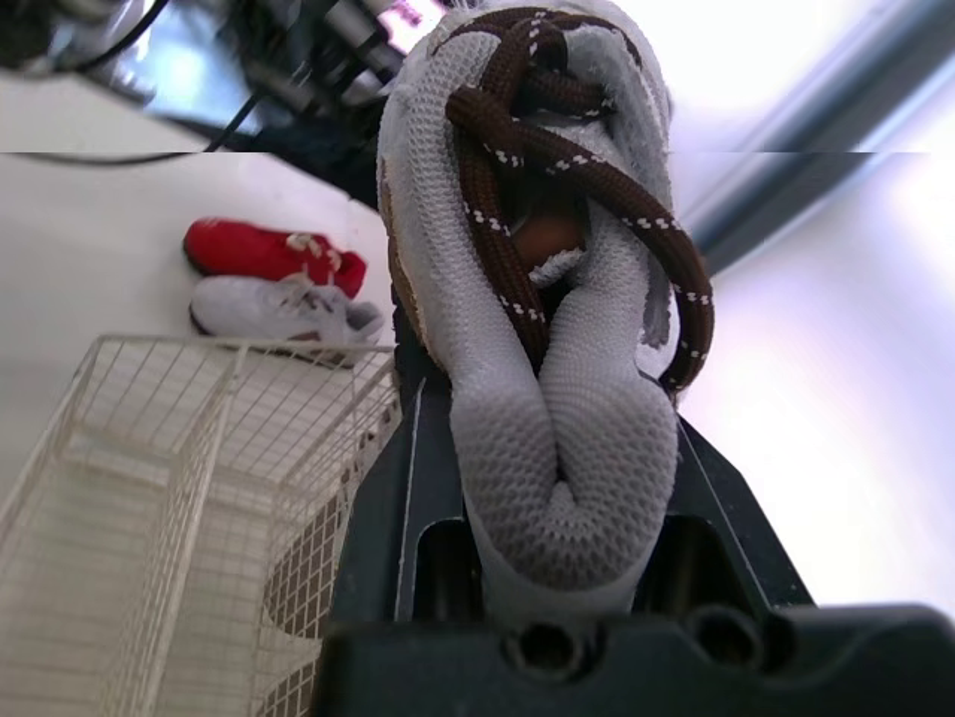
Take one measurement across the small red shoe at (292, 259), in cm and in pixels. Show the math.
Actual span ~ 16.4 cm
Endpoints: (183, 241), (365, 271)
Apparent span = sqrt((365 - 183)**2 + (271 - 241)**2) = 184 px
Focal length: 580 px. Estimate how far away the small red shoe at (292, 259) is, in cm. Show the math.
Distance = focal length * actual span / apparent span = 580 * 16.4 / 184 = 51.7 cm
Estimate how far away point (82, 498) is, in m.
0.345
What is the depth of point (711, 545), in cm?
6.3
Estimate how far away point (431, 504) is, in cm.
6.3
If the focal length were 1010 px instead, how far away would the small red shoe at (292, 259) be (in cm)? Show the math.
Distance = focal length * actual span / apparent span = 1010 * 16.4 / 184 = 90.0 cm
